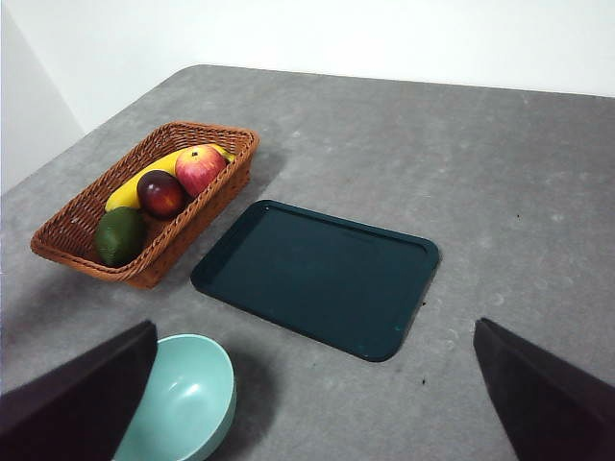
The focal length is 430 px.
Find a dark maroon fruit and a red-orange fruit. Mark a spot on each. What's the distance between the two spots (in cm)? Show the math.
Dark maroon fruit: at (161, 192), depth ≈ 57.1 cm
Red-orange fruit: at (200, 170), depth ≈ 57.6 cm
Offset in the image plane ≈ 5.7 cm
Depth offset = 57.6 − 57.1 = 0.5 cm
Total distance = √(offset in the image plane² + depth offset²) = √(5.7² + 0.5²) = 5.7 cm
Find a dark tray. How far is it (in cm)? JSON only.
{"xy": [317, 277], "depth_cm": 49.3}
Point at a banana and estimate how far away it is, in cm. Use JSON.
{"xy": [130, 195], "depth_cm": 59.8}
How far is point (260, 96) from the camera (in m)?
0.839
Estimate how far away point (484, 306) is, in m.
0.432
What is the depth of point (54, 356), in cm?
48.2
